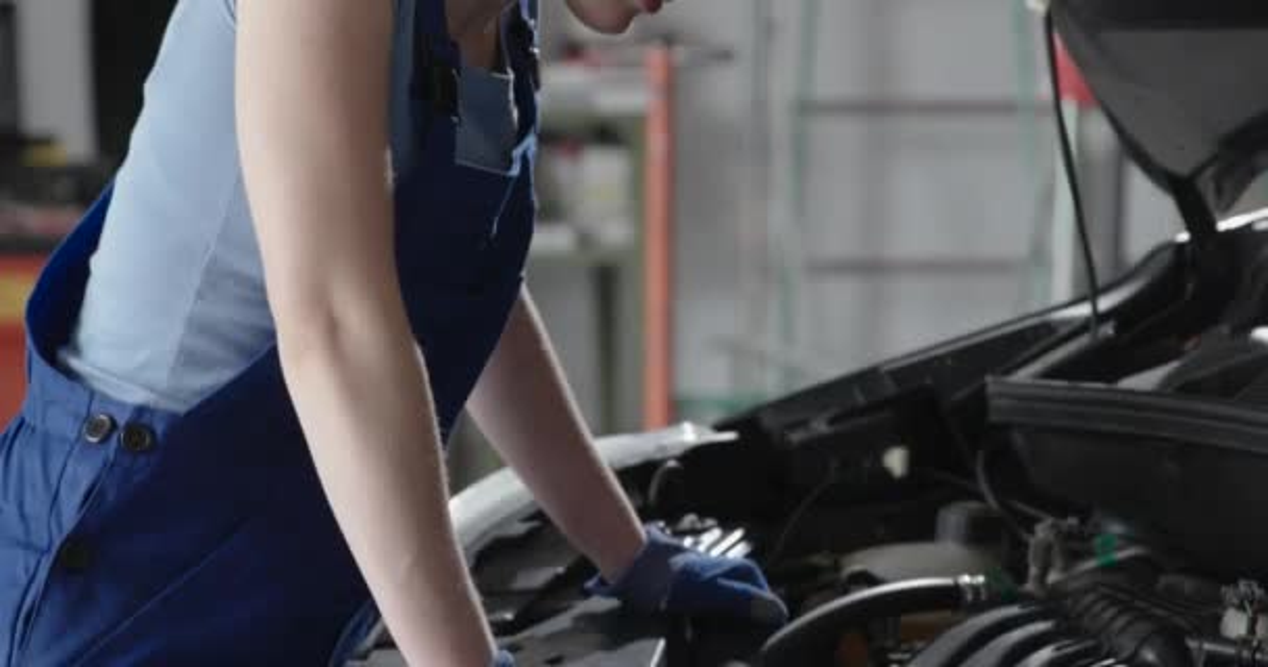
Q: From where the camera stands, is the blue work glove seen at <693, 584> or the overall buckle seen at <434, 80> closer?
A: the overall buckle
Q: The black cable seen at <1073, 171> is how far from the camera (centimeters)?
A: 289.0 cm
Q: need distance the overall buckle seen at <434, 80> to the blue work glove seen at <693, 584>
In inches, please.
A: 24.7 in
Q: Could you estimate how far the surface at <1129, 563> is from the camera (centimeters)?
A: 276.7 cm
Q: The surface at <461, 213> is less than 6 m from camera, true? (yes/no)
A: yes
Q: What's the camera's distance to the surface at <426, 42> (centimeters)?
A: 224.2 cm
